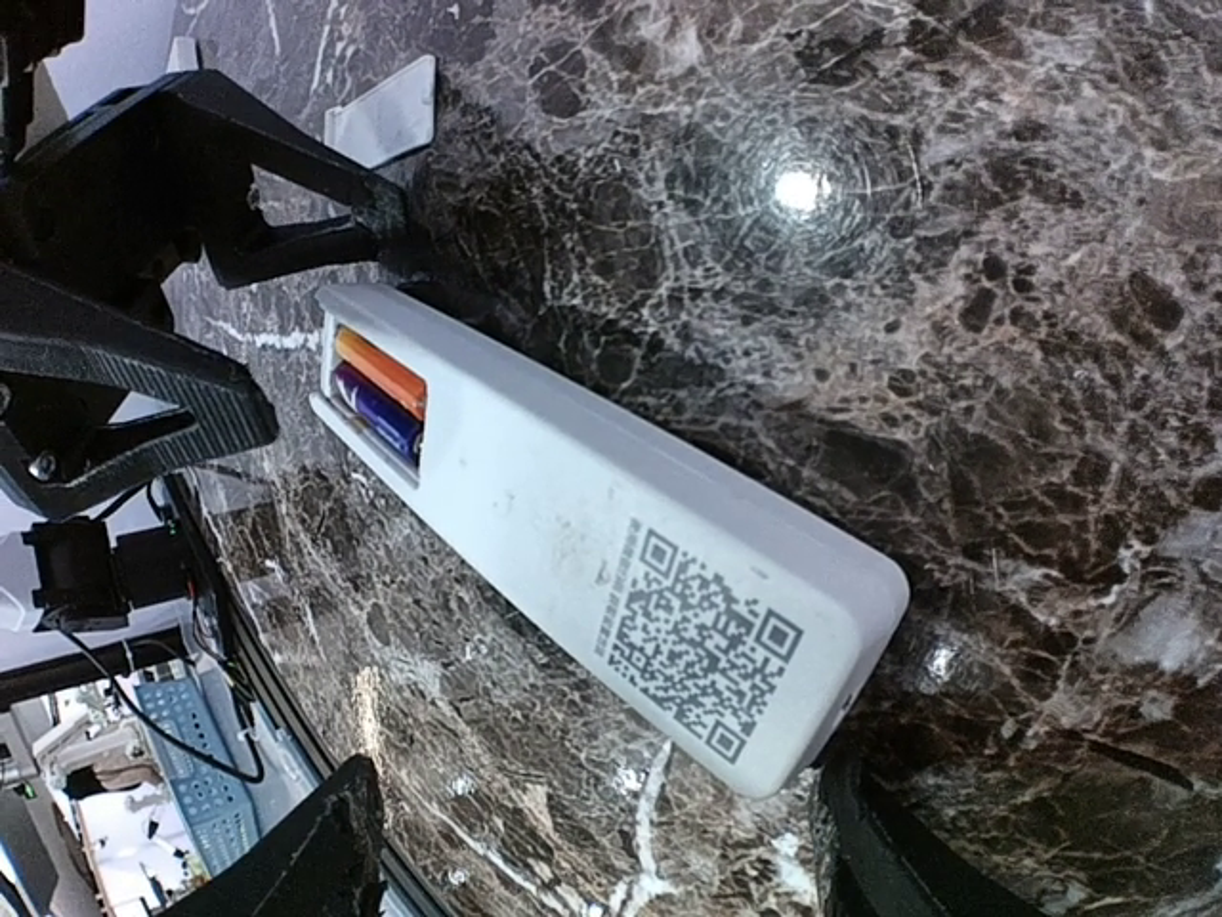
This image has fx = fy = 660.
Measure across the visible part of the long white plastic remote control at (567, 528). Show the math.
True size: about 3.7 cm
Endpoints: (520, 608), (634, 416)
Size in pixels = sqrt((634 - 520)^2 + (608 - 416)^2) = 223 px
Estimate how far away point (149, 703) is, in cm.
61.2
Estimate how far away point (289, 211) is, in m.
0.214
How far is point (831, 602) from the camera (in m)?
0.069
